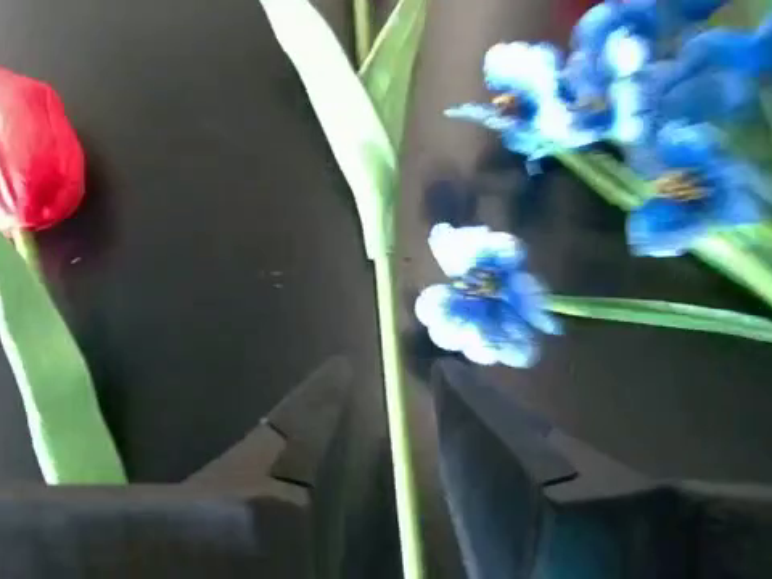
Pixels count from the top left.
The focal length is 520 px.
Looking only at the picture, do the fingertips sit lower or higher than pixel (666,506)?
higher
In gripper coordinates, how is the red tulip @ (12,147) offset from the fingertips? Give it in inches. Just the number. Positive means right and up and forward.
-3.7, 1.8, 1.4
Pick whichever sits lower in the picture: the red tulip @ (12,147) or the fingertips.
the fingertips
